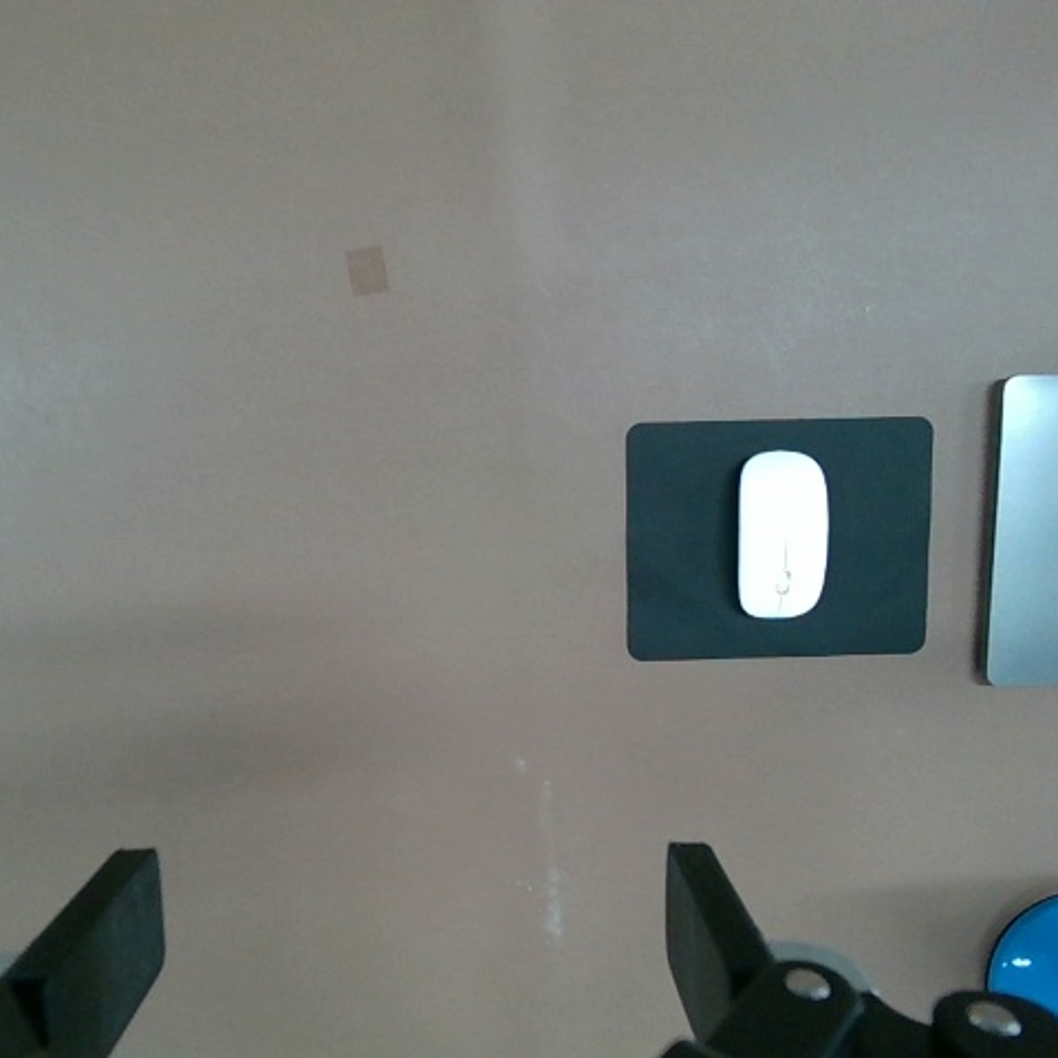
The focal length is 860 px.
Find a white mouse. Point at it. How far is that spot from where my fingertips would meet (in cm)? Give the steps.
Where the fingertips would meet: at (418, 861), depth ≈ 16.4 cm
White mouse: at (781, 483), depth ≈ 56.7 cm
Forward = object depth − fingertip depth = 56.7 − 16.4 = 40.3 cm
Right of the fingertips ≈ 21.6 cm
Down from the fingertips ≈ -9.9 cm
Straight-line distance = √(forward² + right² + down²) = √(40.3² + 21.6² + (-9.9)²) = 46.8 cm
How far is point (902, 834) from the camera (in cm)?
60.5
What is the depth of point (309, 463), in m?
0.567
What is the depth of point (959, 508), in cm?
57.4
